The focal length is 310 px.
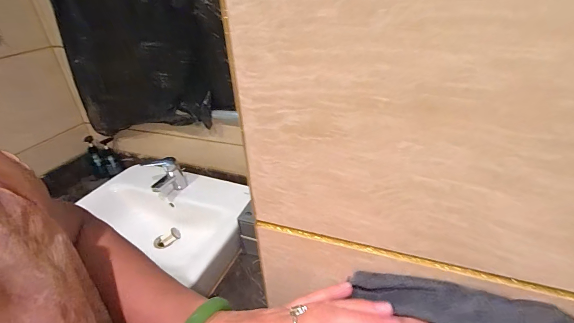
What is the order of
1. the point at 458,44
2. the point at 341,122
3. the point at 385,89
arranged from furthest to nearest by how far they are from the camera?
the point at 341,122
the point at 385,89
the point at 458,44

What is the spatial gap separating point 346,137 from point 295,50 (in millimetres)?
64

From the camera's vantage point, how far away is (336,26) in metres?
0.17

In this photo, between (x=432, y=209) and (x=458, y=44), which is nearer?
(x=458, y=44)

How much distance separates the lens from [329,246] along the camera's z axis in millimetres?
263

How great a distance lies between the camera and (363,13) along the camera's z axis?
6.29 inches

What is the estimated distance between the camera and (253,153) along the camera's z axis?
237 millimetres

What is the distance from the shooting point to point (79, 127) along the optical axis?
115.6 centimetres

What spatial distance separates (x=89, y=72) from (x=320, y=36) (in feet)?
3.48

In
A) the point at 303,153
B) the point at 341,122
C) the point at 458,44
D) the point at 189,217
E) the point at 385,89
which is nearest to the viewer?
the point at 458,44

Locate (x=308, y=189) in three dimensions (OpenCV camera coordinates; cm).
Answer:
(1.7, 2.2, 23.7)

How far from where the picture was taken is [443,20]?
0.490ft

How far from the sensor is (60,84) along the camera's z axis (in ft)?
3.53

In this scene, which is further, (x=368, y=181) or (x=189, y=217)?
(x=189, y=217)

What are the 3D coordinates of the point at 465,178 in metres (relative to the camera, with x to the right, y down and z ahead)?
(0.109, 0.011, 0.189)

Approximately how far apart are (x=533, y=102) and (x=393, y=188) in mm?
89

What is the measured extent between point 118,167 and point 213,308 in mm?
1079

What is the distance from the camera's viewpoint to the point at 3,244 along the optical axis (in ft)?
0.60

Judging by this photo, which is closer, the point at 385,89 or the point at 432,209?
the point at 385,89

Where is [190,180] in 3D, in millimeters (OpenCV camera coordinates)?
(-320, 62, 1019)

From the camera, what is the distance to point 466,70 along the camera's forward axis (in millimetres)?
157

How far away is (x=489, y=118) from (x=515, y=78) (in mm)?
23

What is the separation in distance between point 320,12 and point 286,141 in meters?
0.09
